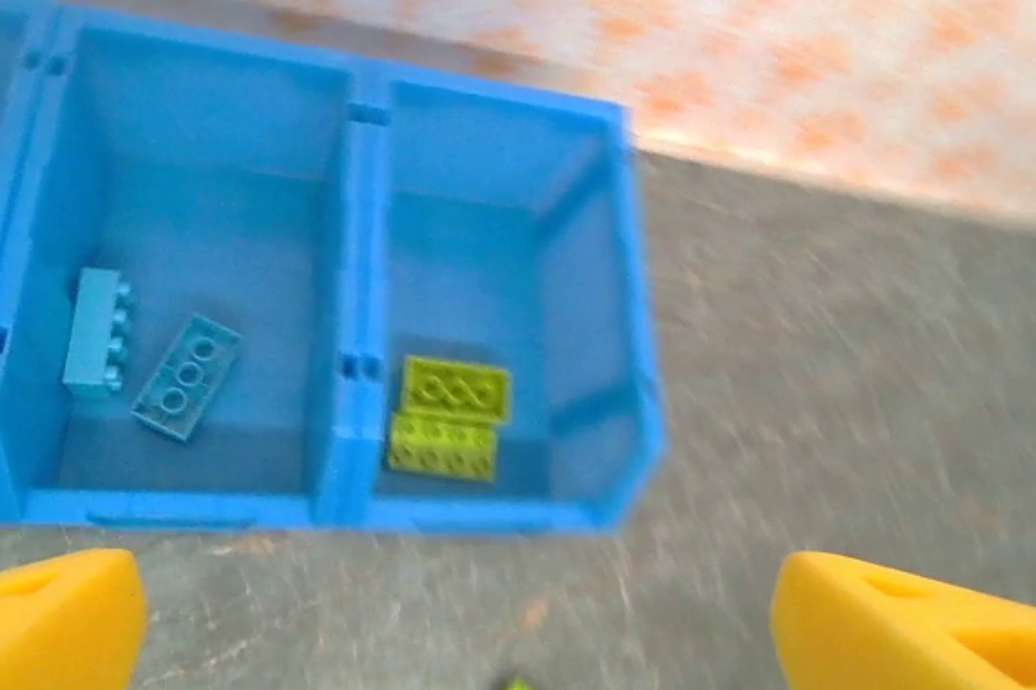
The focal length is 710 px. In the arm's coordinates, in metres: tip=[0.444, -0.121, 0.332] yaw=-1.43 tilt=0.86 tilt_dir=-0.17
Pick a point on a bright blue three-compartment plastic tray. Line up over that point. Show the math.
Bright blue three-compartment plastic tray: pixel (502, 105)
Spot straight below the gripper: (264, 587)
Error right in the picture ≈ 0.103 m
Error up in the picture ≈ 0.253 m
Picture right, in the arm's axes = (cos(yaw), sin(yaw)) = (cos(-1.43), sin(-1.43)) = (0.140, -0.990)
Picture up, in the arm's axes = (-sin(yaw), cos(yaw)) = (0.990, 0.140)
Move = error right × picture right + error up × picture up = 0.103 × (0.140, -0.990) + 0.253 × (0.990, 0.140) = (0.265, -0.067) m
New position = tip + move = (0.444, -0.121) + (0.265, -0.067) = (0.709, -0.188) m
Distance to move = √(0.265² + (-0.067)²) = 0.273 m
Lined up before moving (within 0.02 m)? 0.273 ≥ 0.02, so no
